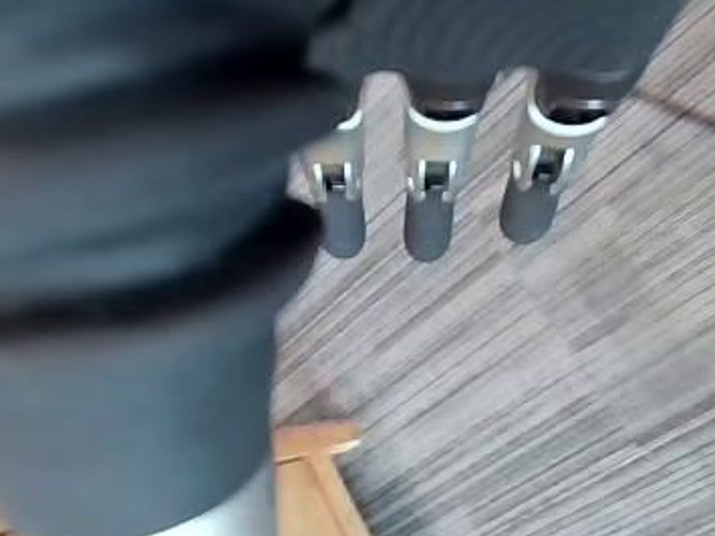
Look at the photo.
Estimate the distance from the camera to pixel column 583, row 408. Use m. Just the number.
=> 0.581
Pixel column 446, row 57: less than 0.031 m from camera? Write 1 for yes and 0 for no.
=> 0
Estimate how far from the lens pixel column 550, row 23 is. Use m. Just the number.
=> 0.059
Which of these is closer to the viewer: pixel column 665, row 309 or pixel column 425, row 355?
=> pixel column 665, row 309
